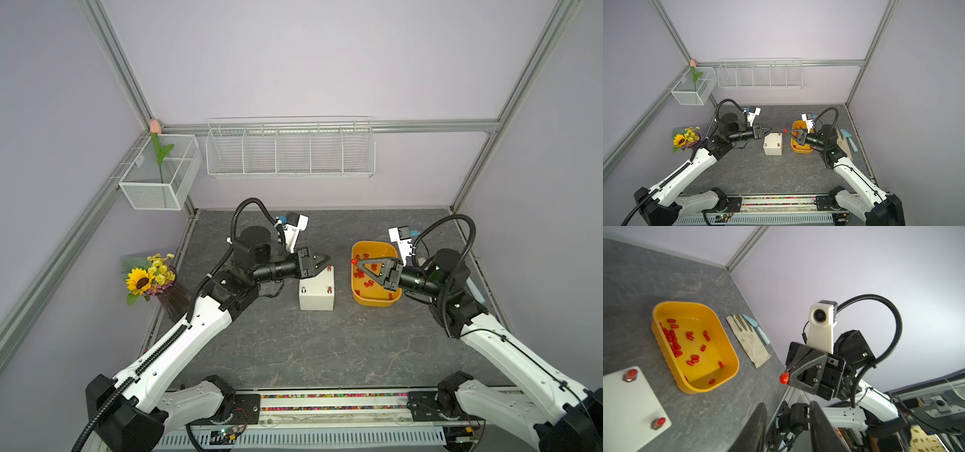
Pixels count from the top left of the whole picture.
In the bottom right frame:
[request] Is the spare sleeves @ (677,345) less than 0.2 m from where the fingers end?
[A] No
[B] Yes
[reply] [A] No
